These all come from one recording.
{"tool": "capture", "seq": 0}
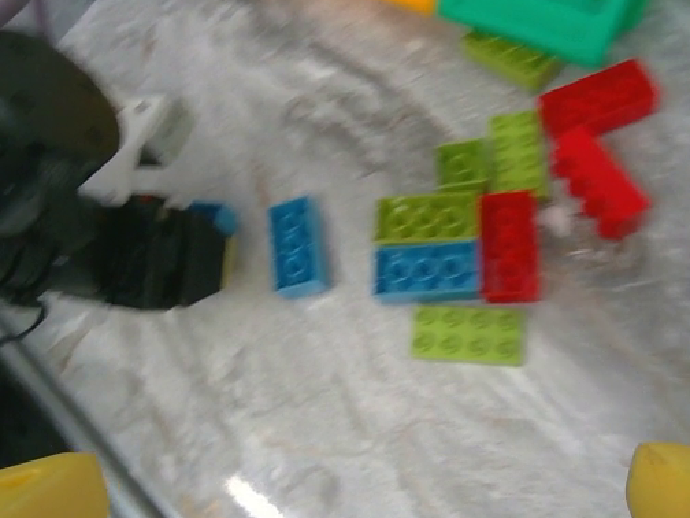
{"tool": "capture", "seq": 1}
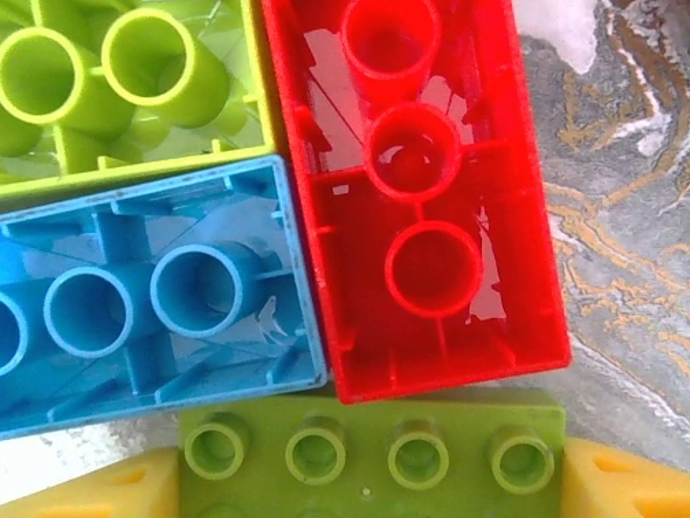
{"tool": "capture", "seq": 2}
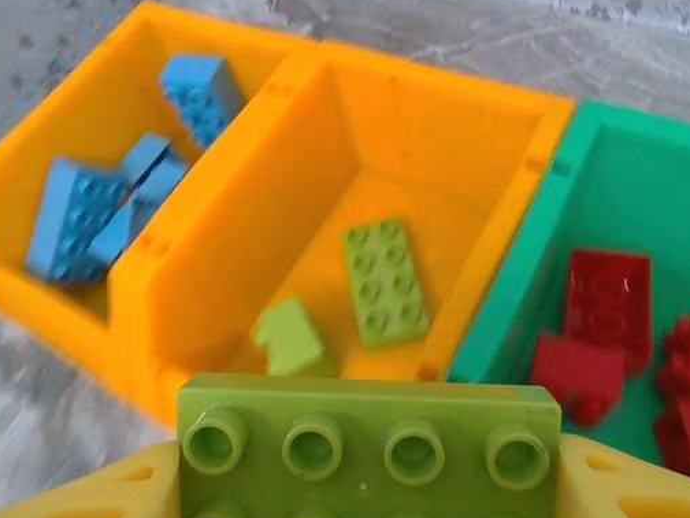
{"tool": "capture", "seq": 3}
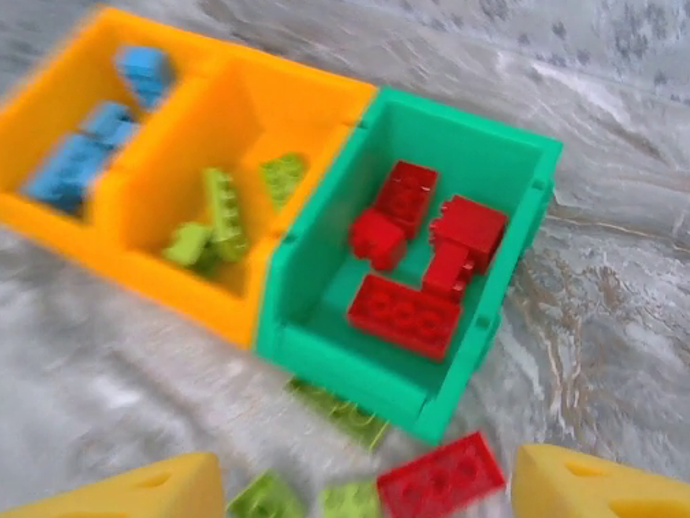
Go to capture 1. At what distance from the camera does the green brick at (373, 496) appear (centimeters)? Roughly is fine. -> 9 cm
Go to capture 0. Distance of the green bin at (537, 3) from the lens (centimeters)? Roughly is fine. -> 33 cm
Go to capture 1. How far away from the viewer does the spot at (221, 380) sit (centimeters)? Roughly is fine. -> 8 cm
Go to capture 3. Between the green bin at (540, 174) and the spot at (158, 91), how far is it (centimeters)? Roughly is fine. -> 29 cm
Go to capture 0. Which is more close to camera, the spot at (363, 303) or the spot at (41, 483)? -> the spot at (41, 483)
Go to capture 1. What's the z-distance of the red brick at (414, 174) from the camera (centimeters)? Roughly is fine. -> 9 cm
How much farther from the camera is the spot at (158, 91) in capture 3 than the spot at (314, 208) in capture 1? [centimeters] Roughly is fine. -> 35 cm
